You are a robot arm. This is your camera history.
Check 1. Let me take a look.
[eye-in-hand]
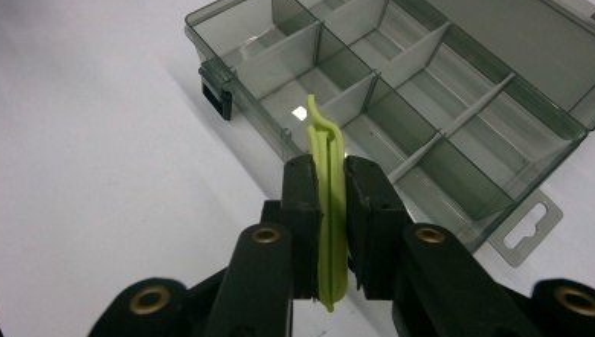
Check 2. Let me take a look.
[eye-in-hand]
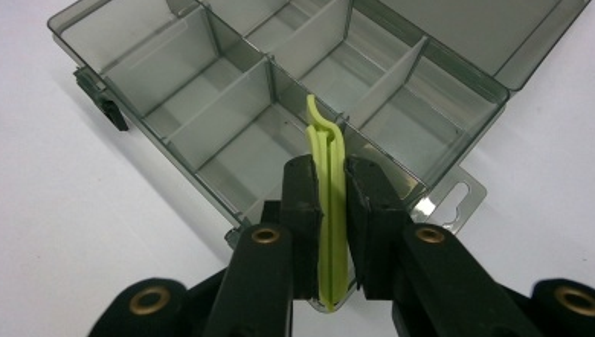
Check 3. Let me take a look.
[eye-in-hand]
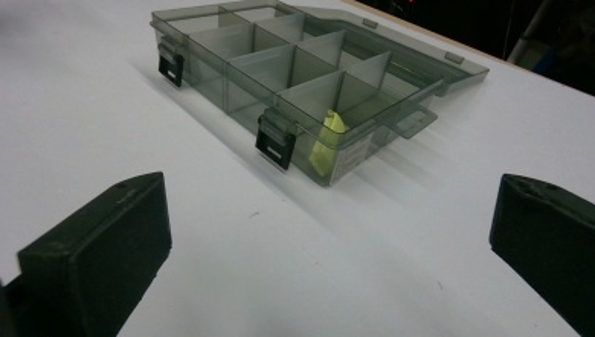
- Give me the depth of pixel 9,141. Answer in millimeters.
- approx. 193 mm
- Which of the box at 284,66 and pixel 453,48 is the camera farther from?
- pixel 453,48
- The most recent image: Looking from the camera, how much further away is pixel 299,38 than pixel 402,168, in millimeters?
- approx. 100 mm
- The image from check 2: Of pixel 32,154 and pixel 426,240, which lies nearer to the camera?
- pixel 426,240
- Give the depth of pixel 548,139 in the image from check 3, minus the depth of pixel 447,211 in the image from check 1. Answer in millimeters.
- 85 mm
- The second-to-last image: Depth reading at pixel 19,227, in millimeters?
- approx. 174 mm
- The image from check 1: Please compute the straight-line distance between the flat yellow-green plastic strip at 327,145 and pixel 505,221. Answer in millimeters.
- approx. 120 mm
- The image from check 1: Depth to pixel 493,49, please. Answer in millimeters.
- approx. 242 mm
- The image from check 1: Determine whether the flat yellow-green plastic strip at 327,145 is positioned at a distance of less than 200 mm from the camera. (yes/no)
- yes
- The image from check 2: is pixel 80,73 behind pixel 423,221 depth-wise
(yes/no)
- yes
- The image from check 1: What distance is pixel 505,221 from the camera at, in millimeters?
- approx. 157 mm
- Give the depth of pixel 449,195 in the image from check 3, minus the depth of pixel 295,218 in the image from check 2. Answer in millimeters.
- 137 mm
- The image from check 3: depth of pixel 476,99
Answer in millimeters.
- approx. 316 mm
